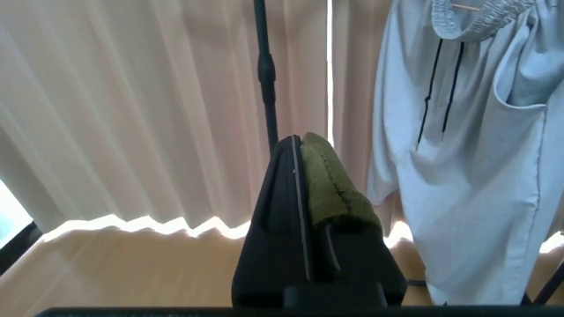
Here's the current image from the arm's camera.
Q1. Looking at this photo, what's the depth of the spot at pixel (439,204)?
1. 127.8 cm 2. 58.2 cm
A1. 2

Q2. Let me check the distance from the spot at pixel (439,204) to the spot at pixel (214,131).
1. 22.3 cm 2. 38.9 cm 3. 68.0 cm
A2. 3

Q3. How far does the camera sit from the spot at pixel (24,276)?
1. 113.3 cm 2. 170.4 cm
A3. 1

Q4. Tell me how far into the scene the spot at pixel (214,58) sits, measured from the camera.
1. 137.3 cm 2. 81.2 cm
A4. 2

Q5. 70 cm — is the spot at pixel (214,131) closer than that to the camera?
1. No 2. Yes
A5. 1

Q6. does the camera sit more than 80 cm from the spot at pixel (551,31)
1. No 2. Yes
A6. 1

